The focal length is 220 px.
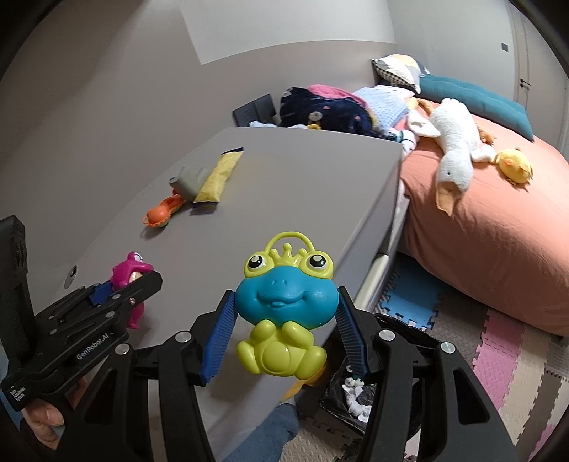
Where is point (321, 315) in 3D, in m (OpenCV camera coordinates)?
(0.018, 0.037, 0.101)

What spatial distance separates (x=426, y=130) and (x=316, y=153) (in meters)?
0.75

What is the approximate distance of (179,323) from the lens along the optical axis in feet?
0.65

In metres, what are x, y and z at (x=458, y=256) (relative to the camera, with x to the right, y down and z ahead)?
(0.660, 0.063, 0.638)

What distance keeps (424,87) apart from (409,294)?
154.2 cm

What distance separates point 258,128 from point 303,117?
0.17 meters

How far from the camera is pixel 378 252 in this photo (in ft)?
1.80

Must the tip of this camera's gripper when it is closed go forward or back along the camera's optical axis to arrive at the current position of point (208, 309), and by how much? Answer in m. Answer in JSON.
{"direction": "forward", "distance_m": 0.073}

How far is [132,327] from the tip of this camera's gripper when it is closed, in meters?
0.13

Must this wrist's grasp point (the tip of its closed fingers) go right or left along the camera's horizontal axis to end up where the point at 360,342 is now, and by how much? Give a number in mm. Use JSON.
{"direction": "right", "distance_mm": 28}

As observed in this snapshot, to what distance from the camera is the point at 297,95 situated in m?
0.59

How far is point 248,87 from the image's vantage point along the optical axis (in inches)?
22.46

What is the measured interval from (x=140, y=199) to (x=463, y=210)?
3.122 feet

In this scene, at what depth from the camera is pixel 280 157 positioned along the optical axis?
0.36m

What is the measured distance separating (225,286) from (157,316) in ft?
0.31

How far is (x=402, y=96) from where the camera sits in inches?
40.41

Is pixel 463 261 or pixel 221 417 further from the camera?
pixel 463 261

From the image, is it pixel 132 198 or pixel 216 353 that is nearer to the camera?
pixel 216 353

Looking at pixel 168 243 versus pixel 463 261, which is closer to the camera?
pixel 168 243

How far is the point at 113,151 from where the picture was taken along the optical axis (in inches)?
13.92

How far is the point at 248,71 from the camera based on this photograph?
0.54 meters

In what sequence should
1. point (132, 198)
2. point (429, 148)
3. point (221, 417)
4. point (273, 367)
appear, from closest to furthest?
point (273, 367) < point (221, 417) < point (132, 198) < point (429, 148)

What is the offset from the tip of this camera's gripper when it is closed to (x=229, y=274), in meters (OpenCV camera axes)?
(-0.060, 0.000, 0.096)

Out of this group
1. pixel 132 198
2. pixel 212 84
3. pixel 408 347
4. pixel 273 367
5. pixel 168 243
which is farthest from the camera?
pixel 212 84

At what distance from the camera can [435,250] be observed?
0.71m

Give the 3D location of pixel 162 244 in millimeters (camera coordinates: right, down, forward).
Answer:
(-183, 8, 287)

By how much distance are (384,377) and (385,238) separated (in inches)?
19.25
